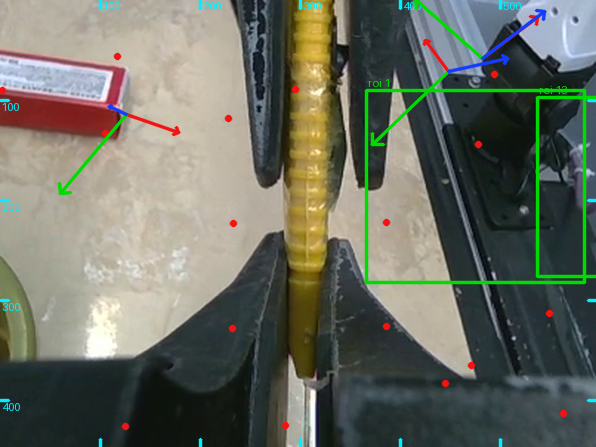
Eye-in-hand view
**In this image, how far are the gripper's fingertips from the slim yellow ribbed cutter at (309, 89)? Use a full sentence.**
The slim yellow ribbed cutter at (309, 89) sits 1.9in from the gripper's fingertips.

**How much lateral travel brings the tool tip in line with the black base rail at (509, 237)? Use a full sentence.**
The lateral move that lines the hand up with the black base rail at (509, 237) is 6.6in to the right.

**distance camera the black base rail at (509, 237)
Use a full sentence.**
The estimated depth of the black base rail at (509, 237) from the camera is 21.1in.

